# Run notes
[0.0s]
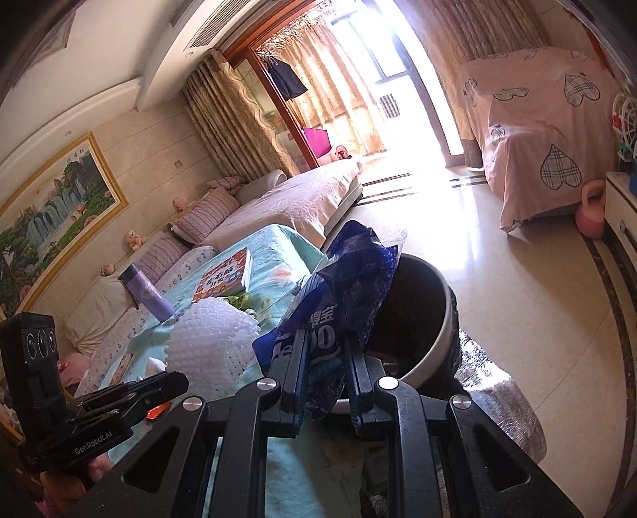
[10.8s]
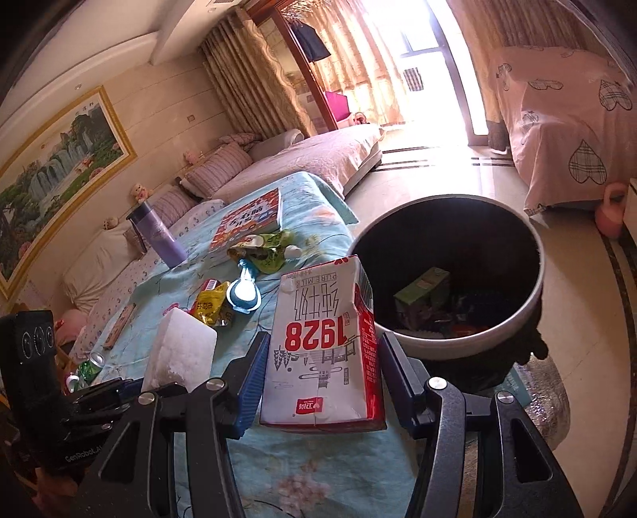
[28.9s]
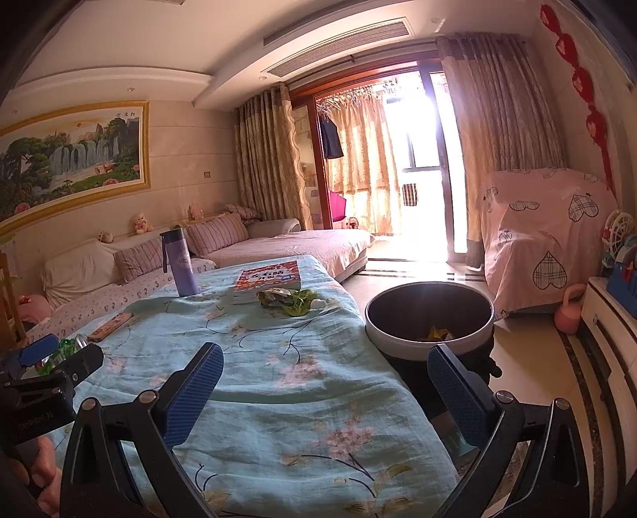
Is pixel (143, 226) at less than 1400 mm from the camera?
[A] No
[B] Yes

A

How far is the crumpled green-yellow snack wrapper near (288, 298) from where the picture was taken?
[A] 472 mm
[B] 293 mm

A

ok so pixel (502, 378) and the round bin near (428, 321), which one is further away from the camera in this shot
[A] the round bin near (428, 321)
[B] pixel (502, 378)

B

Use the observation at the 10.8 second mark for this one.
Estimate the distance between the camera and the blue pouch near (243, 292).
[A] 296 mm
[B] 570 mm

A

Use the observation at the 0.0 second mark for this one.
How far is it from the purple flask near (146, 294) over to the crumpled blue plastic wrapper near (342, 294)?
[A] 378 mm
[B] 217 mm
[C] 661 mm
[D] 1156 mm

C

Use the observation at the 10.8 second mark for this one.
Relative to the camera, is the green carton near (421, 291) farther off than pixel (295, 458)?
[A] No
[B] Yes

B

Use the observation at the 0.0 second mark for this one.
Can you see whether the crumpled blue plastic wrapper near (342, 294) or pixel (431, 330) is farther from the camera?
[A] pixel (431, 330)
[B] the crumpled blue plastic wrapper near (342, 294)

A

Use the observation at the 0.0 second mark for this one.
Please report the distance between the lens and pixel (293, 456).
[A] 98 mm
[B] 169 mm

B

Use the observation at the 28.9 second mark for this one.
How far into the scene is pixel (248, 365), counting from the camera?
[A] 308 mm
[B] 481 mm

A

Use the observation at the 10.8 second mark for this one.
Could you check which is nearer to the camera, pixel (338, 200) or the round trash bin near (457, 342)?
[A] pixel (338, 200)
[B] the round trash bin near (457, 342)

B

